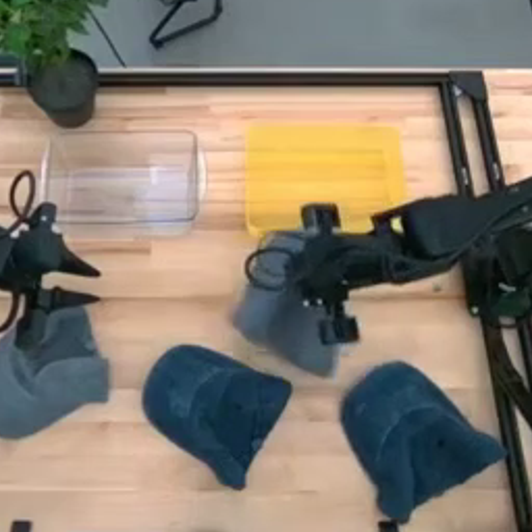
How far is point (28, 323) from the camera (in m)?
0.76
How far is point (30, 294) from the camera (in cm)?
80.2
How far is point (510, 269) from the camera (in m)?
0.91
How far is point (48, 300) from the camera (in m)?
0.79
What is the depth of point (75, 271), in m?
0.87
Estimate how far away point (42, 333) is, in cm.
75.9
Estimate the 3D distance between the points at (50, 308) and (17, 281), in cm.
5.2
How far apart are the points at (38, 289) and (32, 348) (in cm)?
6.8
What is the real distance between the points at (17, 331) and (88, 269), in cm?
12.3
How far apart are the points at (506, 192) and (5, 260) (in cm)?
56.2
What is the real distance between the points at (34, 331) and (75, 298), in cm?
8.2
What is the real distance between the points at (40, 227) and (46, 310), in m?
0.10
